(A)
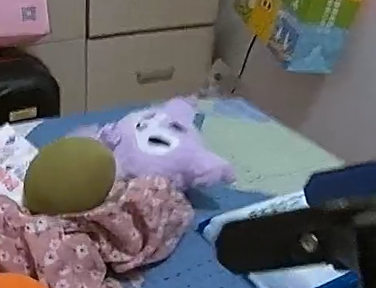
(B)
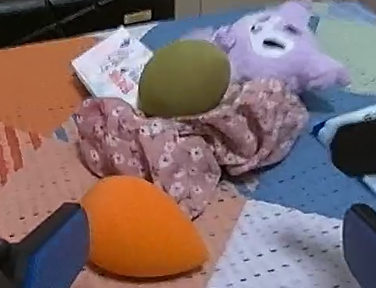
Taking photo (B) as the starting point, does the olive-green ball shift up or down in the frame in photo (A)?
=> down
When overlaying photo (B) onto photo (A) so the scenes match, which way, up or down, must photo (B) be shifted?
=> down
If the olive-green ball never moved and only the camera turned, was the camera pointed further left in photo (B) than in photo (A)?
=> yes
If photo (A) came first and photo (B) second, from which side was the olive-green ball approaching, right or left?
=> left
